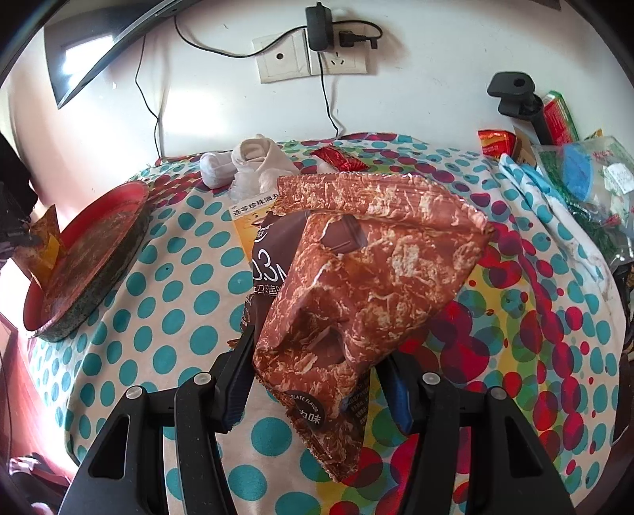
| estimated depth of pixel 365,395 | 9.3 cm. |
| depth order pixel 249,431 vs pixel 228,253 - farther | Pixel 228,253. |
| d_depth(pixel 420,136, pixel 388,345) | 26.5 cm. |
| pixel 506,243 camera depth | 17.7 cm. |
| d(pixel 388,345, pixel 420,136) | 38.9 cm. |
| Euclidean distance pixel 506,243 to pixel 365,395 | 19.5 cm. |
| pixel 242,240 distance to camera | 18.2 cm. |
